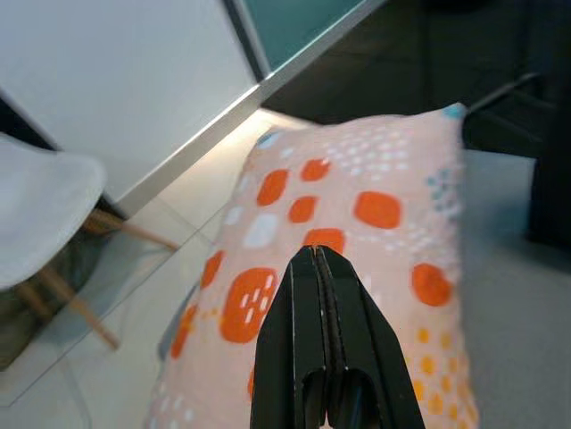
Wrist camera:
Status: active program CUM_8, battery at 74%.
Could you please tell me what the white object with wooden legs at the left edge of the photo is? A white chair.
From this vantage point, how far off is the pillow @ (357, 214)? 43.3 cm.
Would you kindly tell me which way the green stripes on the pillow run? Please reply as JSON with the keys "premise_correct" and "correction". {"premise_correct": false, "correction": "The pillow has no green stripes; it has a pattern of spots and dots, including large orange ones."}
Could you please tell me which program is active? The active program is CUM_8.
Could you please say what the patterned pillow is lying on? On a grey surface.
